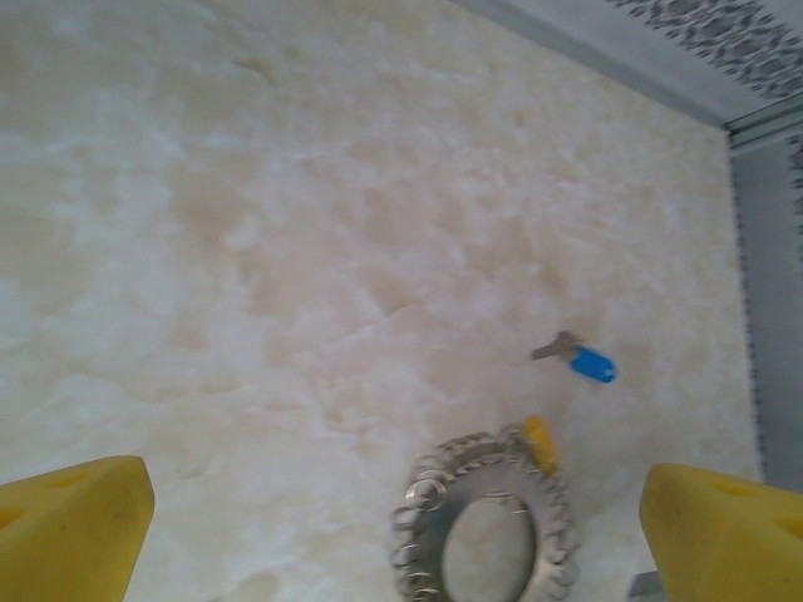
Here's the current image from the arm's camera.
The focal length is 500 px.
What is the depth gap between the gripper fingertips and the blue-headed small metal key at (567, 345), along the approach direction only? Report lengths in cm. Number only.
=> 29.4
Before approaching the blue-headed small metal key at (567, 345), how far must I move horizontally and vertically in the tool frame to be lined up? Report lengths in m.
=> right by 0.145, then down by 0.143
